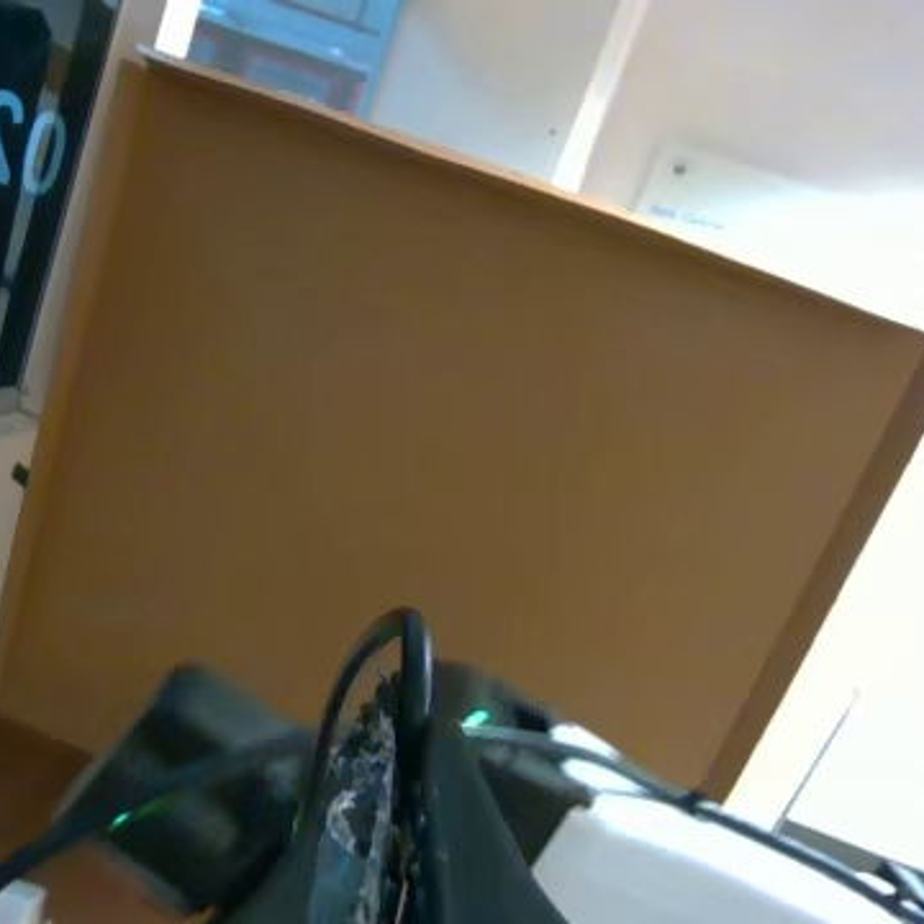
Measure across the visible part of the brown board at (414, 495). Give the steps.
Physical span ≈ 84.9 cm
Endpoints: (54, 381), (817, 624)
Span in pixels = √((817 − 54)² + (624 − 381)²) = 801 px
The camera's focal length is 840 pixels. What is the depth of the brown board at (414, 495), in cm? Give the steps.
Distance = focal length × physical span / span in pixels = 840 × 84.9 / 801 = 89.0 cm
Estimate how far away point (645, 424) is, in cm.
81.9
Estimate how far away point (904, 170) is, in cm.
213.5
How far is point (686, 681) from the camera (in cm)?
86.2
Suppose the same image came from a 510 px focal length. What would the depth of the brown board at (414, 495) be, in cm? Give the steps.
Distance = focal length × physical span / span in pixels = 510 × 84.9 / 801 = 54.1 cm
